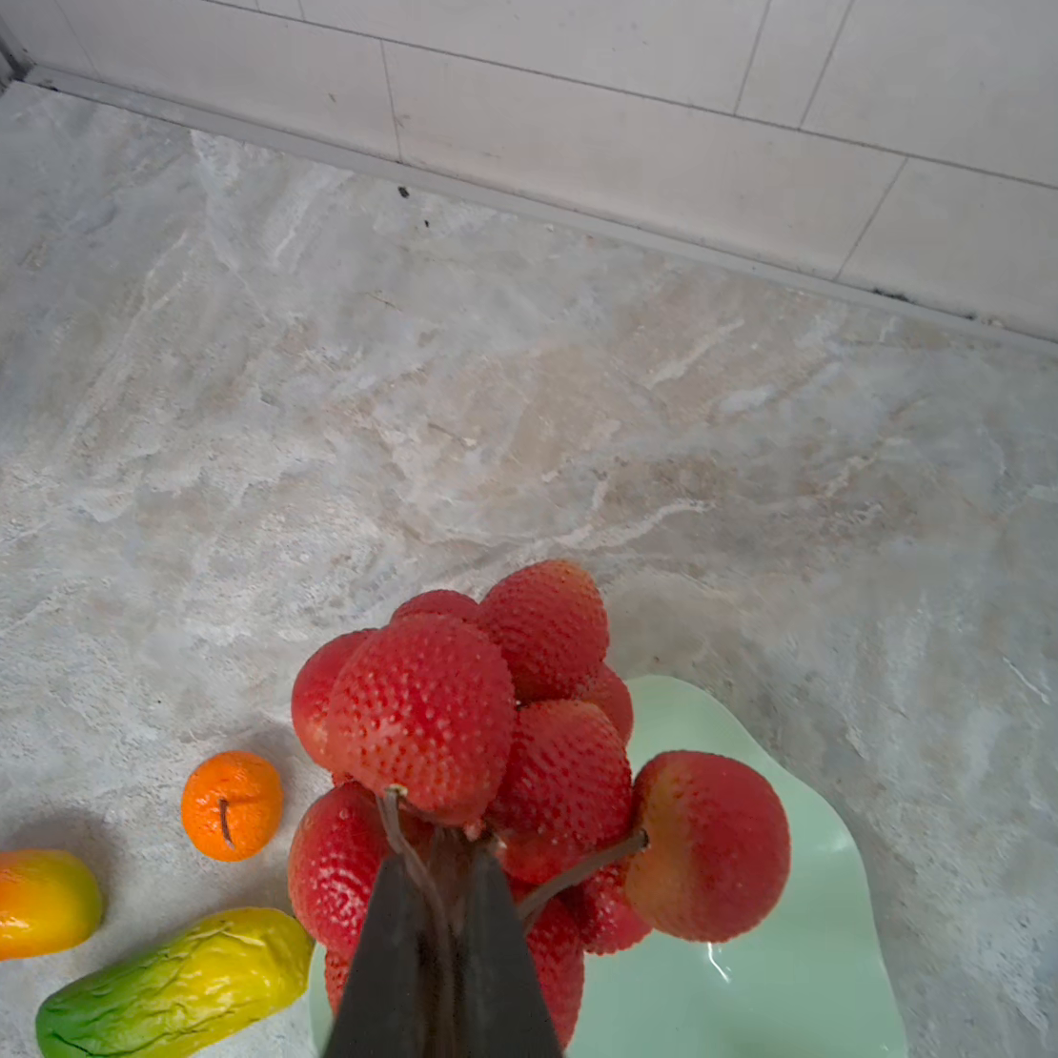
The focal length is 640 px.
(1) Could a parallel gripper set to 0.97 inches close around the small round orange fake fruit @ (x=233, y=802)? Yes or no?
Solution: No
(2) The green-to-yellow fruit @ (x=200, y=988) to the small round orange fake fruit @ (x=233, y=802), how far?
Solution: Straight line: 7.2 centimetres.
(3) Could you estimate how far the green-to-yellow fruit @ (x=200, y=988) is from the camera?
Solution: The camera is 28.3 centimetres from the green-to-yellow fruit @ (x=200, y=988).
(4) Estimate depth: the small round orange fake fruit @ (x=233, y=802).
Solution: The camera is 31.3 centimetres from the small round orange fake fruit @ (x=233, y=802).
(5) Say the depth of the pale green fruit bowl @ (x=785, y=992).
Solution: It's about 26.8 centimetres away.
